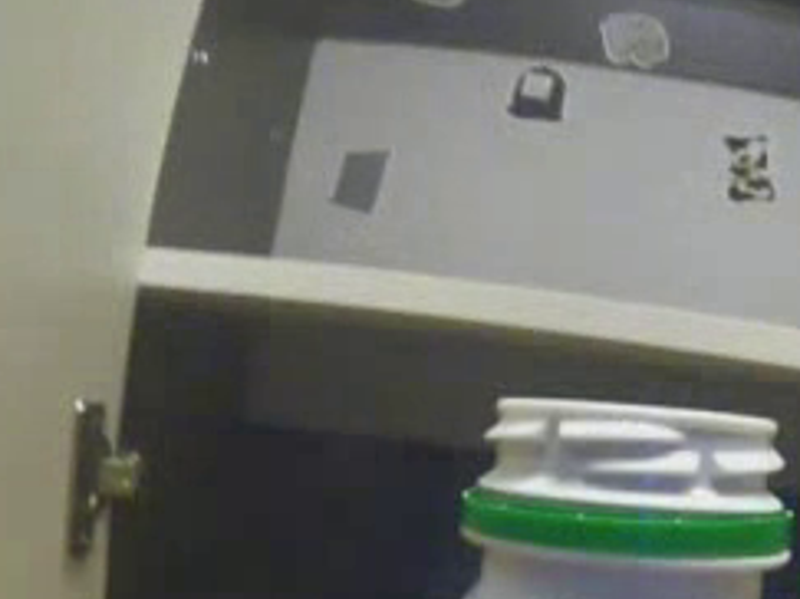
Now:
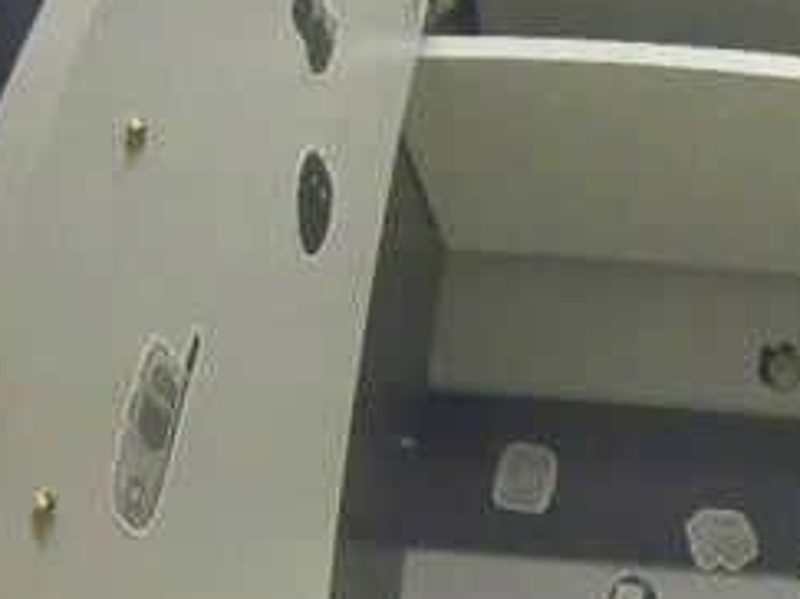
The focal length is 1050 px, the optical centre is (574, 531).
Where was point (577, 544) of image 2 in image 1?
[490, 39]
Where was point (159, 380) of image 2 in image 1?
out of view
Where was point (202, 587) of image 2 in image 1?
out of view
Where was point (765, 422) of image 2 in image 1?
out of view
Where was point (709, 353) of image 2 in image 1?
out of view
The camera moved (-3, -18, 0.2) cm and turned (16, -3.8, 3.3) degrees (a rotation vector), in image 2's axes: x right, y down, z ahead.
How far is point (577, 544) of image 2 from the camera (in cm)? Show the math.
Match in image 1: (490, 39)
Lens distortion: too large to triangulate
Depth by eye ≈ 71.3 cm
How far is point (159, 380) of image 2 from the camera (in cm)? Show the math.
Match in image 1: out of view, so can't triangulate
Depth by eye ≈ 24.9 cm
